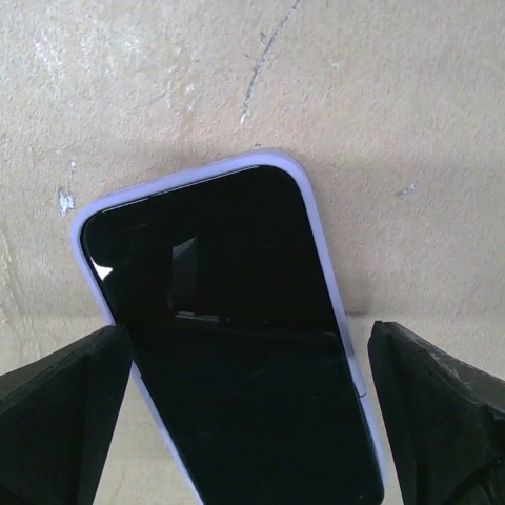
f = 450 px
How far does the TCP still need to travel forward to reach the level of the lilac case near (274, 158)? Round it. Approximately 3 centimetres.
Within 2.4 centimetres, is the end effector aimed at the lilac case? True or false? False.
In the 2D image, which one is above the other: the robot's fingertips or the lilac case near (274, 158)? The lilac case near (274, 158).
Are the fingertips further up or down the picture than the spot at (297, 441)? Up.
